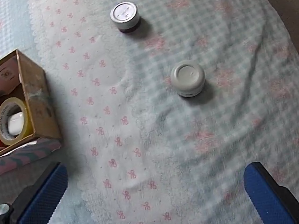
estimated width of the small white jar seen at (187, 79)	0.055m
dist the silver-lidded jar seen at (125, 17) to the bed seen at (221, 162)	0.310m
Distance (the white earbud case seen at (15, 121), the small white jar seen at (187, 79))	0.346m
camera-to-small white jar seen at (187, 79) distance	0.321m
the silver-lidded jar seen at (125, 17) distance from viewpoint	0.365m
